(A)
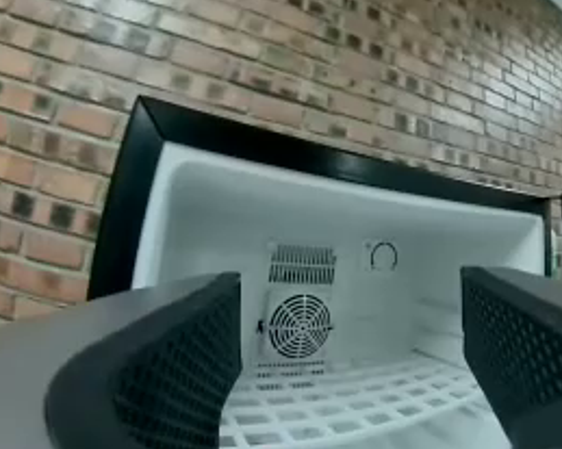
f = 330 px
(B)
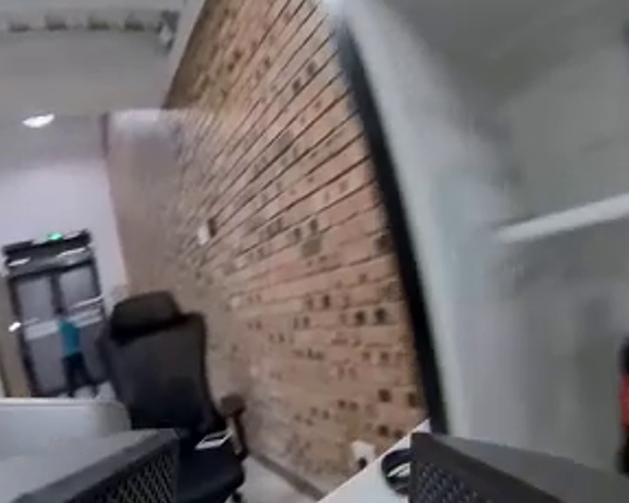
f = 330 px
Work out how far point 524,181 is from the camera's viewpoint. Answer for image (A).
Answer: ~98.0cm
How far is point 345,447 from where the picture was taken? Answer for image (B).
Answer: ~111.1cm
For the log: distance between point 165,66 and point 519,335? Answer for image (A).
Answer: ~72.4cm
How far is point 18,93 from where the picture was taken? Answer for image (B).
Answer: ~147.8cm
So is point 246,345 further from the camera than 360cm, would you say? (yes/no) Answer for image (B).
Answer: No
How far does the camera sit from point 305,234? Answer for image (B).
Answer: ~109.9cm
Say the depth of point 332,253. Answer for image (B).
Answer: ~100.9cm
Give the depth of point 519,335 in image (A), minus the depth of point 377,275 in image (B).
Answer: -81.1cm
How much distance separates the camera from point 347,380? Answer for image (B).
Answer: ~104.4cm
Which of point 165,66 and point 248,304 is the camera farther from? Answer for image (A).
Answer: Point 165,66
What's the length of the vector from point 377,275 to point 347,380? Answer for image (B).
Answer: ~40.2cm
